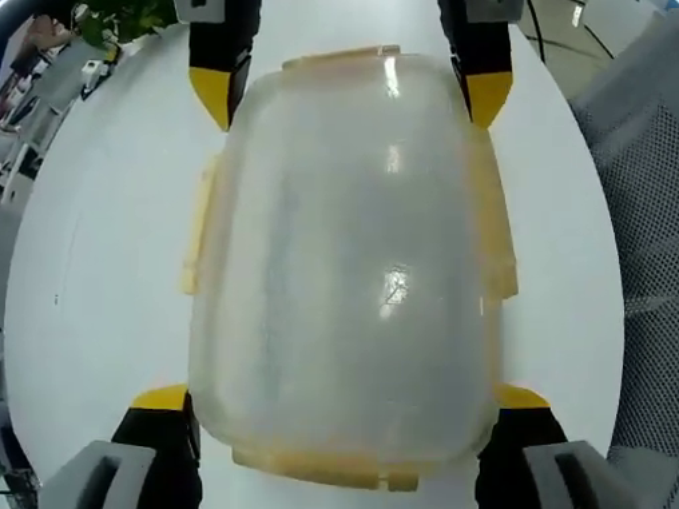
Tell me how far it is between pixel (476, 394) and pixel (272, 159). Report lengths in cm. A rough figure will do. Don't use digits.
twelve centimetres
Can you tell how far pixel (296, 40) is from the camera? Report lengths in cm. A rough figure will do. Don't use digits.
twenty-five centimetres
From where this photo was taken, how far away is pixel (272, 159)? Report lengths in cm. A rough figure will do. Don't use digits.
eleven centimetres
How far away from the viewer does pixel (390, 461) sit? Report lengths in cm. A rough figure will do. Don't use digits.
seven centimetres
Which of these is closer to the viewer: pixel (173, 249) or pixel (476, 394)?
pixel (476, 394)
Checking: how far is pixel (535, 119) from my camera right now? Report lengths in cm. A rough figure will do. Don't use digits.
sixteen centimetres
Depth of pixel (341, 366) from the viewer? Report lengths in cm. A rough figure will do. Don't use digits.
eight centimetres
